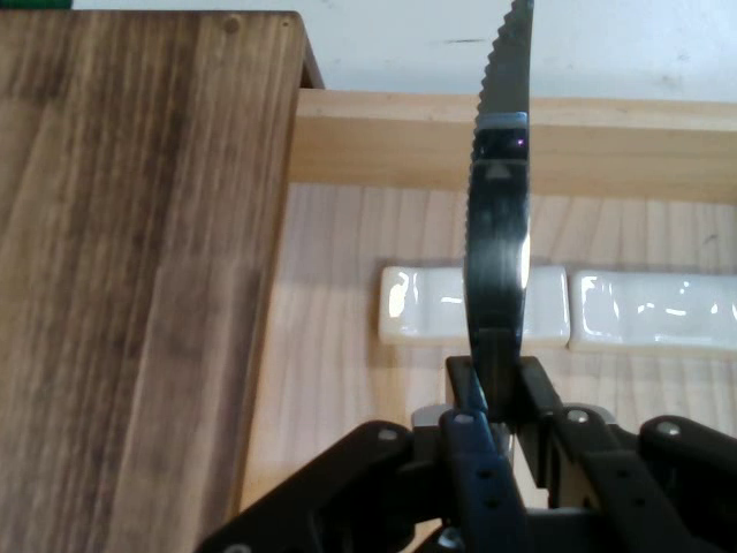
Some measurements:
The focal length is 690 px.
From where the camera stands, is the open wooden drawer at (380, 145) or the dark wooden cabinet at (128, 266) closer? The dark wooden cabinet is closest.
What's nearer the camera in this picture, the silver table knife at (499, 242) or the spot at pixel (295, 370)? The closer one is the silver table knife at (499, 242).
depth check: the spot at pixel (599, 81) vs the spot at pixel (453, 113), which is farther The spot at pixel (599, 81) lies farther out.
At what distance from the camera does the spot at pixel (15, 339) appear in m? Roughly 0.322 m.
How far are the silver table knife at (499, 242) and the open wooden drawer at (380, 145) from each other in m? I get 0.238 m.
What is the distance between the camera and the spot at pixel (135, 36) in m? Close to 0.358 m.
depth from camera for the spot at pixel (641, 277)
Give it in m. The spot at pixel (641, 277) sits about 0.389 m away.
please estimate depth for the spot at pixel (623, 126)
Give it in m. Around 0.345 m.
